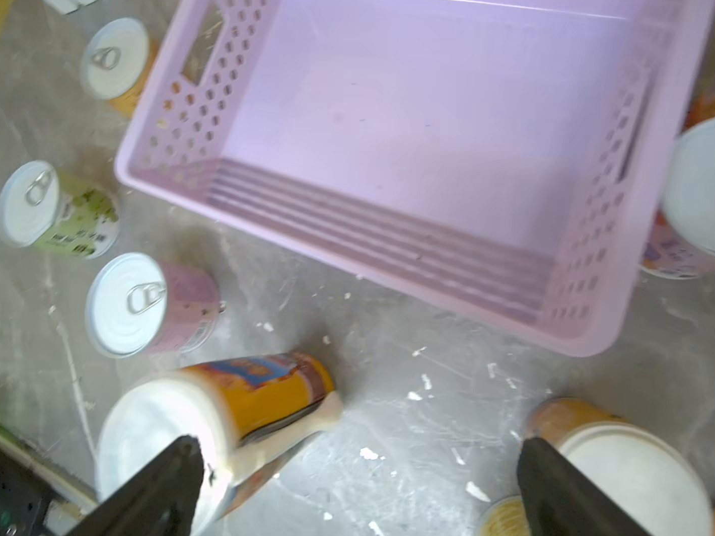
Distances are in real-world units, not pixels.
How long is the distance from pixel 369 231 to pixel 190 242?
0.179 m

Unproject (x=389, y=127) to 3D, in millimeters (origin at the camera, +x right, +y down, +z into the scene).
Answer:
(29, -115, 296)

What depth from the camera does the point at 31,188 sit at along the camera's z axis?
309mm

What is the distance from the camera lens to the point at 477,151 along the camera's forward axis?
10.81 inches

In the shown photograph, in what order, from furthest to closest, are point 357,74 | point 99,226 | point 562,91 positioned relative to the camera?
point 99,226 → point 357,74 → point 562,91

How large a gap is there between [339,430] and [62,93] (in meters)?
0.494

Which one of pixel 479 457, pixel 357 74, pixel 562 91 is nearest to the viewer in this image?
pixel 479 457

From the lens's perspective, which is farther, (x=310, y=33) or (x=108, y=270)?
(x=310, y=33)

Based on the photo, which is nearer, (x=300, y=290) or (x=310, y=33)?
(x=300, y=290)

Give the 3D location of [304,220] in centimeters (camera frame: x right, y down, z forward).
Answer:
(-4.7, -4.0, 30.3)

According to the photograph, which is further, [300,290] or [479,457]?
[300,290]

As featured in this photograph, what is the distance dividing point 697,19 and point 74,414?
1.786 ft

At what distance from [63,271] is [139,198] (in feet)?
0.378

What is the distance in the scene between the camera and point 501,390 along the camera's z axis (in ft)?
0.809

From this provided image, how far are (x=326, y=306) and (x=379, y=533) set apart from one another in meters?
0.160

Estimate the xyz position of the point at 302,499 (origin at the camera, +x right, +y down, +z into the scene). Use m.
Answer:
(-0.043, 0.168, 0.268)

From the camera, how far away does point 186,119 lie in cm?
29.4

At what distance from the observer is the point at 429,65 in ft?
0.970

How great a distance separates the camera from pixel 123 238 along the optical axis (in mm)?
352

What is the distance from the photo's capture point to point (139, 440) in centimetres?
15.2

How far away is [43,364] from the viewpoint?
352 mm

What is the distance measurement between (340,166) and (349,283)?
0.098m

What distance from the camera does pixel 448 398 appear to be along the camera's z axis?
10.00 inches
